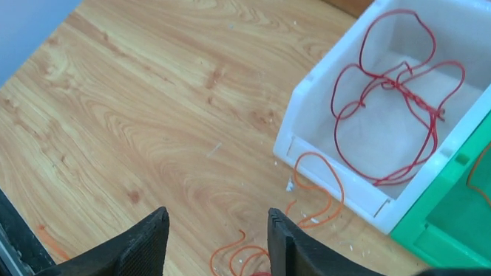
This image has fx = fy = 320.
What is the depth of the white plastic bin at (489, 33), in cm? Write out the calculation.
Actual size: about 12.3 cm
Edge pixels: (346, 32), (469, 134)
Size in pixels = sqrt((469 - 346)^2 + (134 - 32)^2) = 160 px
Depth = focal length * actual size / size in pixels = 320 * 12.3 / 160 = 24.6 cm
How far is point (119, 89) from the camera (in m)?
0.427
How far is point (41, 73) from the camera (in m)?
0.490
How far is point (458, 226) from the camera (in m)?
0.255
